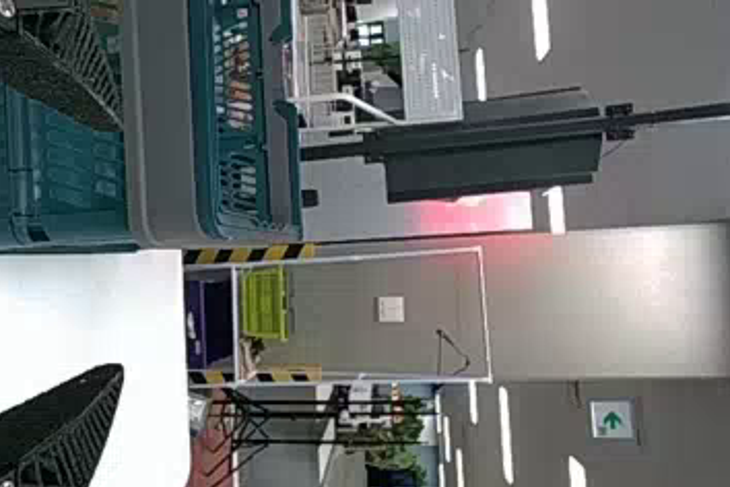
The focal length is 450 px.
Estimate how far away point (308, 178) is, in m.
2.360
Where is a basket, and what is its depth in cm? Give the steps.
Pixel: (264, 320)
Edge pixels: (263, 269), (263, 337)
Apparent span = 337 - 269 = 68 px
True span ~ 31.0 cm
Distance = focal length * true span / apparent span = 450 * 31.0 / 68 = 205.1 cm
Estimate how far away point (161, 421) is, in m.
0.707
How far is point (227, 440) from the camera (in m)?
2.939
